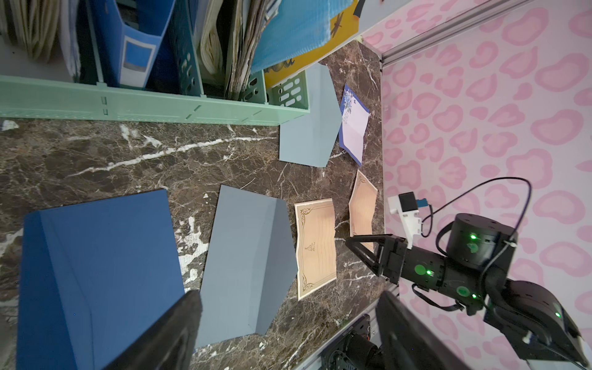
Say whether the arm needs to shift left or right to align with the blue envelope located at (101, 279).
Left.

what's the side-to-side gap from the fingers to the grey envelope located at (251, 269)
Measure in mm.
Left by 63 millimetres.

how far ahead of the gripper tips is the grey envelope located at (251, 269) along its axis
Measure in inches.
~7.5 inches.

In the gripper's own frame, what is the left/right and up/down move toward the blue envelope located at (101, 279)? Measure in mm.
Left by 209 millimetres, down by 104 millimetres.

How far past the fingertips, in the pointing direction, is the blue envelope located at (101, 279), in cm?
~9.9 centimetres.

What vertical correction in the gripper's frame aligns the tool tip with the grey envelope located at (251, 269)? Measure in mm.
Down by 191 millimetres.

